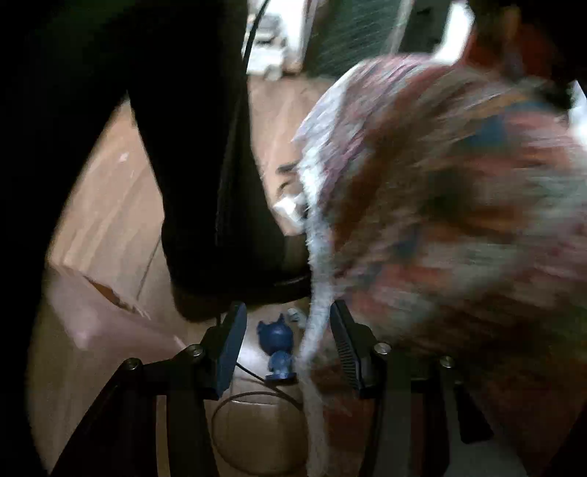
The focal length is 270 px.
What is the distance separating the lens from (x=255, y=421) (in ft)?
0.93

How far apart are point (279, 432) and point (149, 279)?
38.1 centimetres

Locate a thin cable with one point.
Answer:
(256, 393)

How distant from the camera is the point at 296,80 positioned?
1.59 m

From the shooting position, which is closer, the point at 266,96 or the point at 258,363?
the point at 258,363

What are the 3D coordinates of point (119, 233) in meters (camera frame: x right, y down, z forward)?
(-0.421, -0.041, 0.466)

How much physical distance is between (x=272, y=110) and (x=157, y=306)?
1.12 m

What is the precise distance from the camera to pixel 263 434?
27.1cm

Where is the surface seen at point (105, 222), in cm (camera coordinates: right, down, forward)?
(-48.9, -7.2, 47.5)

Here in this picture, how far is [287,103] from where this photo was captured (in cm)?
116.6

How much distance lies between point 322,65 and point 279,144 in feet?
5.01

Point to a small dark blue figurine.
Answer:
(277, 343)

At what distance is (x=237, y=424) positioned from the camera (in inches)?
10.93

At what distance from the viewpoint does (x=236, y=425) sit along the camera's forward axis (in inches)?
10.84

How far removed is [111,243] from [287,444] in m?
0.57

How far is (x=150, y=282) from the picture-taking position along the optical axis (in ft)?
1.35

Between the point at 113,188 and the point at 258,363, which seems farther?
the point at 113,188

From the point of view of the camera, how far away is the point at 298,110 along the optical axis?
110.5 cm

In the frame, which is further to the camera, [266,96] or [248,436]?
[266,96]
